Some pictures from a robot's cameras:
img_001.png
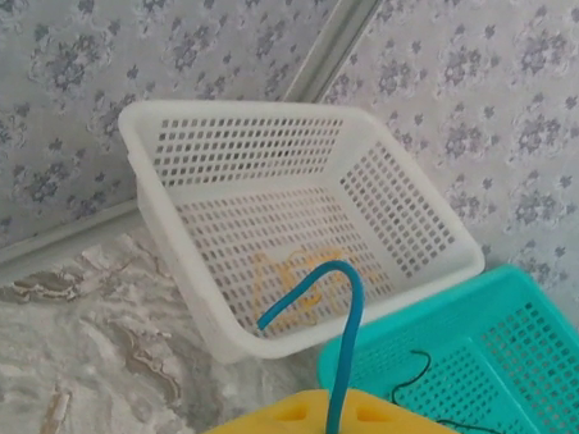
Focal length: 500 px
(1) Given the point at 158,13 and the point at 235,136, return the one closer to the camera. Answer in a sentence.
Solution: It looks like the point at 158,13 is nearer.
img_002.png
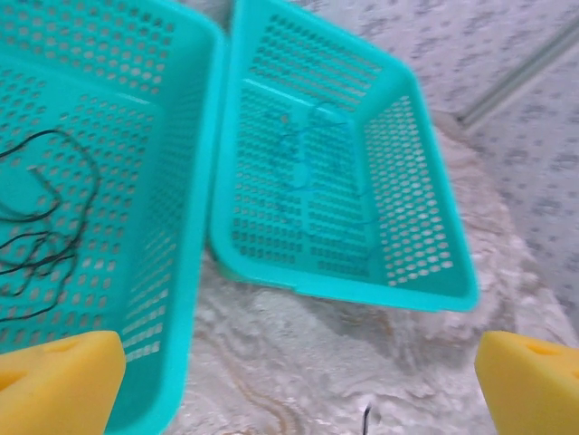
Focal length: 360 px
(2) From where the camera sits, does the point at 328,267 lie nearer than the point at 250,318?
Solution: No
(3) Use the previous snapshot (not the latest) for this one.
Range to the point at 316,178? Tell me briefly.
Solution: Maybe 67.6 centimeters.
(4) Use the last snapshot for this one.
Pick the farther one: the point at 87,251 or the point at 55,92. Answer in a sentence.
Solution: The point at 55,92 is more distant.
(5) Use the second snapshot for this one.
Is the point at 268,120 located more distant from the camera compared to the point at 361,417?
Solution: Yes
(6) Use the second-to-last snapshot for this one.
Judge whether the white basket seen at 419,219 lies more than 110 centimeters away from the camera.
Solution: No
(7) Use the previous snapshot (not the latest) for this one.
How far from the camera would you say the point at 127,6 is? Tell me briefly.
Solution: Estimated at 37.0 centimeters.
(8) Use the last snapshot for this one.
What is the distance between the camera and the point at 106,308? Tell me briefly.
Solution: 27.2 centimeters from the camera.
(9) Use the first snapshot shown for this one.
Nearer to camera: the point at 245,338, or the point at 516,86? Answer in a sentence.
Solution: The point at 245,338 is closest.
